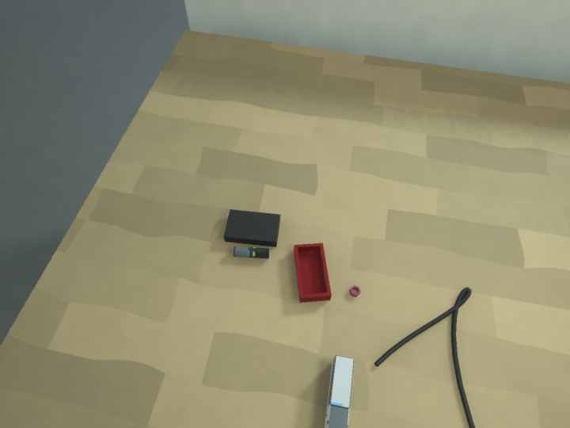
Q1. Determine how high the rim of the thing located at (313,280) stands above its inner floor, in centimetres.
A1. 1.3

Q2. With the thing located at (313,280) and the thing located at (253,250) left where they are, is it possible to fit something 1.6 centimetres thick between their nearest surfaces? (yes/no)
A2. Yes.

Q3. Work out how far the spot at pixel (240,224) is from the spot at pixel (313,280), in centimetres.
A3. 13.2

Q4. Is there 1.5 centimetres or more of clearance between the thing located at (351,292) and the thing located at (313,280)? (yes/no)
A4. Yes.

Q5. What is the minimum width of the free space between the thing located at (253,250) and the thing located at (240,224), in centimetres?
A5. 0.8

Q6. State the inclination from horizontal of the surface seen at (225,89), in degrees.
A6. 0

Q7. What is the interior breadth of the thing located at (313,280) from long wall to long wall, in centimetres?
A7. 3.2

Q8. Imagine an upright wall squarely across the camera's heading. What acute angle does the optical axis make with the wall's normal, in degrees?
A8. 57

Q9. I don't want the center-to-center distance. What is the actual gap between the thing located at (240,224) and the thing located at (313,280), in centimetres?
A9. 2.5

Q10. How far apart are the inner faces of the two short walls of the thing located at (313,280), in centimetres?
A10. 6.9

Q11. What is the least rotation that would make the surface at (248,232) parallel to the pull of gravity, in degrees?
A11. 90

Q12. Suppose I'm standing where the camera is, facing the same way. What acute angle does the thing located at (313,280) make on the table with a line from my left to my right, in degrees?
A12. 85

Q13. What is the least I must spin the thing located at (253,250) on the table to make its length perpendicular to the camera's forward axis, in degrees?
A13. 3

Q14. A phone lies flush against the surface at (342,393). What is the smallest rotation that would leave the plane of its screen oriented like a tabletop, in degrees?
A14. 0

